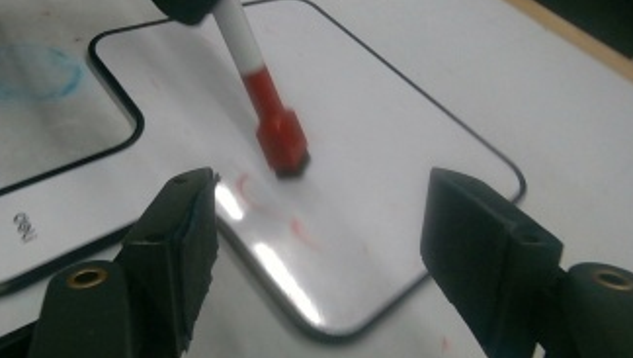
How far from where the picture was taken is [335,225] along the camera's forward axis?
0.604 ft

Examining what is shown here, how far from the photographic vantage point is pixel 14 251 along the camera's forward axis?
0.457 feet

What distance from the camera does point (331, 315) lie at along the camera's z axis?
0.16 m

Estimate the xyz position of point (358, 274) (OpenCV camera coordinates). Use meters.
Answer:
(0.017, 0.038, 0.171)

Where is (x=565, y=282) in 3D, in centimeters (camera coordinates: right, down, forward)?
(4.1, 1.7, 7.2)

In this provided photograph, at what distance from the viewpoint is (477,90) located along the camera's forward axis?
11.55 inches

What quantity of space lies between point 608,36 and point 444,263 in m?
1.70

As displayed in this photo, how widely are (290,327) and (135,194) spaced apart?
0.08m

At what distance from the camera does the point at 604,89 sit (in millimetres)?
340

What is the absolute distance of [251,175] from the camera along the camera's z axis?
190 mm

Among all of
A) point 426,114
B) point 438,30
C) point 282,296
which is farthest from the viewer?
point 438,30

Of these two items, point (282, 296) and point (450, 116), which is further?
point (450, 116)

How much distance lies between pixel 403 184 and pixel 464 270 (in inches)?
4.82

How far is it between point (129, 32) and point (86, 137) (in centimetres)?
8.1

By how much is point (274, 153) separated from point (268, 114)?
0.02 m

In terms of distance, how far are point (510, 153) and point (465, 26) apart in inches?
5.66

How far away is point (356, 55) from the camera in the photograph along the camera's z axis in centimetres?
27.6

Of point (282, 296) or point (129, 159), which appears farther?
point (129, 159)

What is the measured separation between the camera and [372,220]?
192mm

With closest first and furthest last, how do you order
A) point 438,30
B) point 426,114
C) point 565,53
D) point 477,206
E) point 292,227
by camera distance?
point 477,206
point 292,227
point 426,114
point 438,30
point 565,53

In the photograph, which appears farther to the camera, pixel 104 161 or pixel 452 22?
pixel 452 22

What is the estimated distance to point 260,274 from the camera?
0.528 feet

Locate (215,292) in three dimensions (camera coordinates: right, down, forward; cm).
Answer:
(-3.7, 4.2, 15.4)
